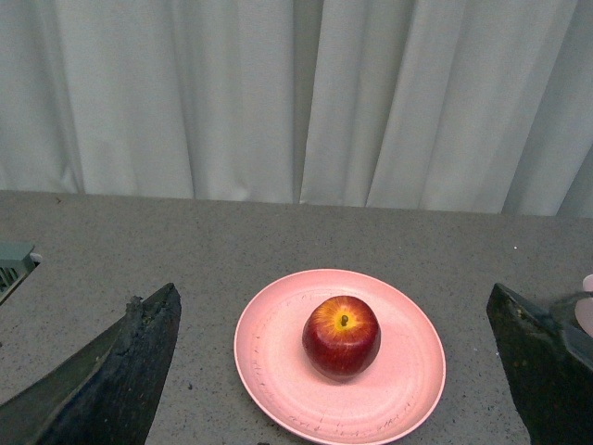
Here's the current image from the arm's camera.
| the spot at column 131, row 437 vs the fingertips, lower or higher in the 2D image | lower |
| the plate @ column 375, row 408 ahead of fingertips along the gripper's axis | 5.8 in |
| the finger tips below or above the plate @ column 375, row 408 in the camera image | above |
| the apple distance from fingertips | 10.7 in |
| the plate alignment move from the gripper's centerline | 2.7 in to the right / 10.7 in down |
